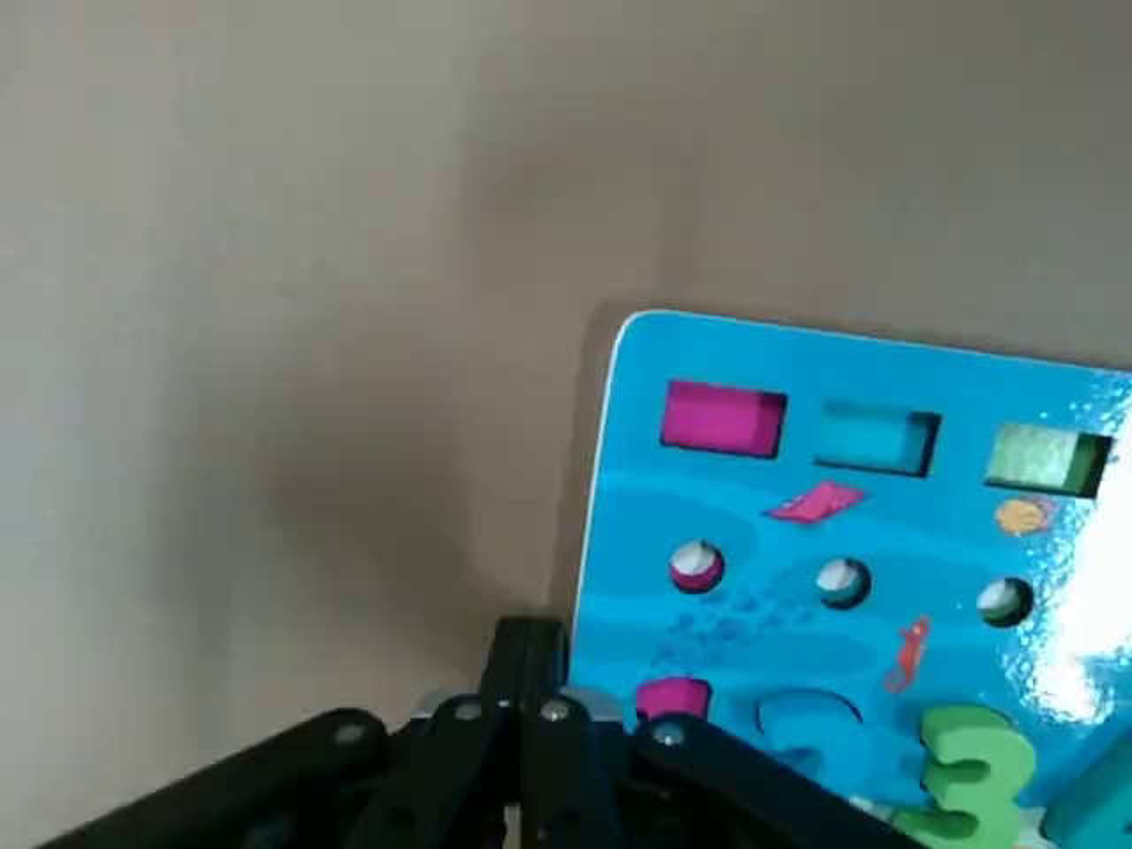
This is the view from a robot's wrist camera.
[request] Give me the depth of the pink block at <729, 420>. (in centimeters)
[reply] 14.1
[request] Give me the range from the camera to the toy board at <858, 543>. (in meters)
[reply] 0.146
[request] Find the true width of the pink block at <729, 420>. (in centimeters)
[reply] 1.3
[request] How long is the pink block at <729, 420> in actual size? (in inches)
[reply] 0.9
